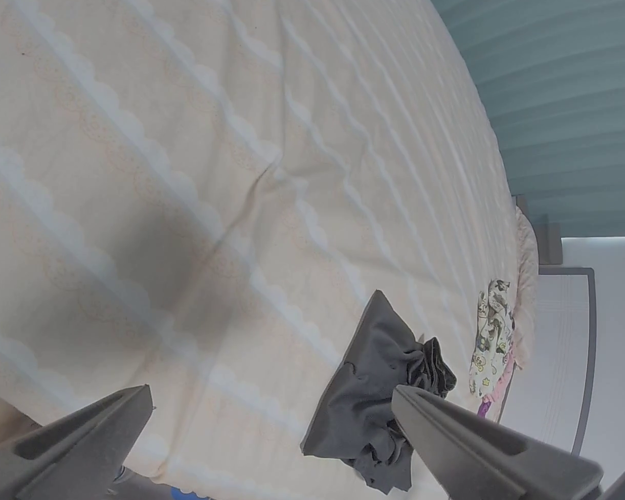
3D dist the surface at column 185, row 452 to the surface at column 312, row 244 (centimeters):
20.6
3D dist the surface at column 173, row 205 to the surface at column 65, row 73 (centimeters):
12.4
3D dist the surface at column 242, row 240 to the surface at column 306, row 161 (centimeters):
10.5
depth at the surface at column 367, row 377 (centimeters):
27.2
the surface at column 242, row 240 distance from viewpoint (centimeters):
19.5
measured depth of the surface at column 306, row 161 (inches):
9.7
